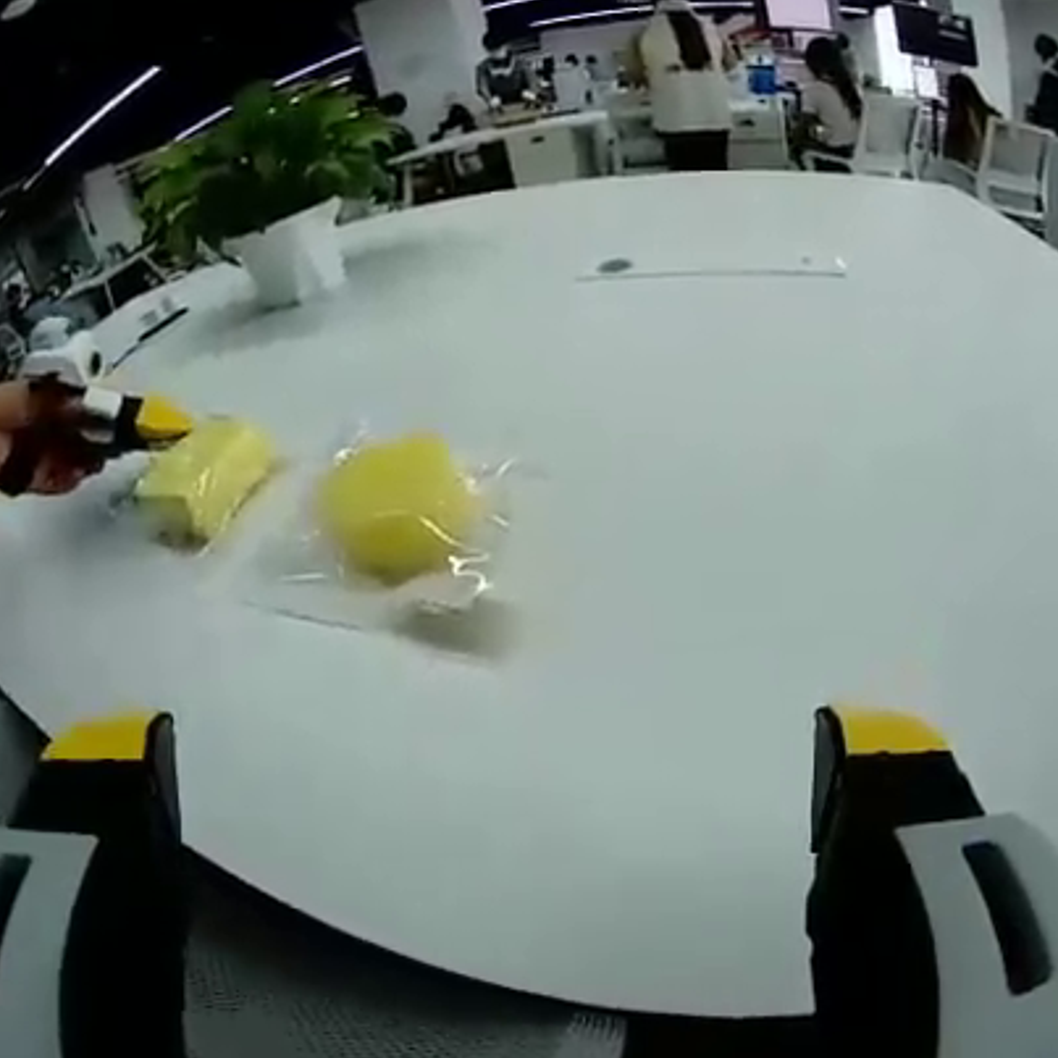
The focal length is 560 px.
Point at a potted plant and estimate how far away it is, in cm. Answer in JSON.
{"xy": [255, 190], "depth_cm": 61.1}
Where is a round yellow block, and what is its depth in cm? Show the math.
Position in the image: (400, 510)
Opposite edges: (340, 547), (460, 470)
Size in pixels = sqrt((460 - 340)**2 + (547 - 470)**2) = 143 px
True size ~ 7.4 cm
Depth = focal length * true size / size in pixels = 560 * 7.4 / 143 = 29.0 cm
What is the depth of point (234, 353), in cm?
65.1
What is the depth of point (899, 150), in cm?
170.5
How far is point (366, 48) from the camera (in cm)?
434.4
